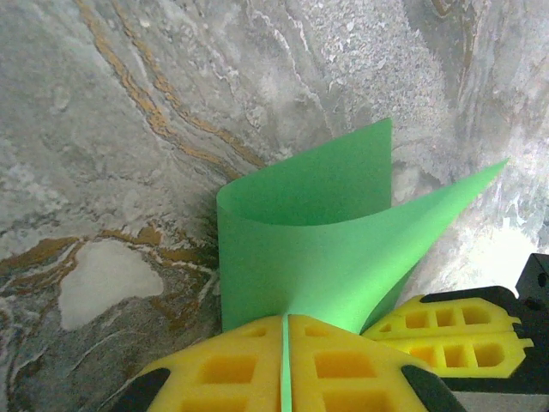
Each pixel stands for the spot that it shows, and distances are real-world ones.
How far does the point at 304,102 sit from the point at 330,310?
65 millimetres

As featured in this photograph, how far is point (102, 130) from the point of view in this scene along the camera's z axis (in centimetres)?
6.5

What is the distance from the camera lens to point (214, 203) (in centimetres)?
8.6

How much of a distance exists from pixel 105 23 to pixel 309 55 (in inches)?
2.22

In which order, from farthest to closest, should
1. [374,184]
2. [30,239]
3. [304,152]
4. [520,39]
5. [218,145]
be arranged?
[520,39] → [374,184] → [304,152] → [218,145] → [30,239]

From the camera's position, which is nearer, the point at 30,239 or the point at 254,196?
the point at 30,239

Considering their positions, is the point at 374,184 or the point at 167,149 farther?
the point at 374,184

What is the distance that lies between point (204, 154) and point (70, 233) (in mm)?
33

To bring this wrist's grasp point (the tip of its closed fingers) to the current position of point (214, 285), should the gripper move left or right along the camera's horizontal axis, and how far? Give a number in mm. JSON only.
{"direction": "left", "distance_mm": 19}

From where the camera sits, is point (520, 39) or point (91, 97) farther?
point (520, 39)

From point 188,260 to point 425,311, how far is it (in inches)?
4.77

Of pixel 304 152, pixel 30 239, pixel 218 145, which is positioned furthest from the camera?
pixel 304 152

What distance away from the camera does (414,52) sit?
14.0cm

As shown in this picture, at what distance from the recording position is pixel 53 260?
0.208 ft

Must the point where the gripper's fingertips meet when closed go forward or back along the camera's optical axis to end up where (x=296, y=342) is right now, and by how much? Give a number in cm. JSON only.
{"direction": "back", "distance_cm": 2.0}

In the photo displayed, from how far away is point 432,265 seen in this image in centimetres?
20.7

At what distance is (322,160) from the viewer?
111 mm

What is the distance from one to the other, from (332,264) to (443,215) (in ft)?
0.250

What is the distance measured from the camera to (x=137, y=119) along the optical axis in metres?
0.069

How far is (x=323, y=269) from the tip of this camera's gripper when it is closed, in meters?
0.021

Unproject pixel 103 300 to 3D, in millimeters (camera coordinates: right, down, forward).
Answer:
(-38, 20, 72)

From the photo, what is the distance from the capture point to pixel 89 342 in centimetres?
7.1

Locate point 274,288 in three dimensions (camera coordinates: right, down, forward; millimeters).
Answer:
(-1, 22, 88)

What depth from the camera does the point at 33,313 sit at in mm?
63

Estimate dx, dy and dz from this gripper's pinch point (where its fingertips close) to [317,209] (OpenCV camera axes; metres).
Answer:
(0.012, -0.034, 0.021)

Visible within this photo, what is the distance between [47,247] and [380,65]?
11.9 centimetres

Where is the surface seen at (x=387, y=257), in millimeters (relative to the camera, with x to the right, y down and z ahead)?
(40, 19, 125)
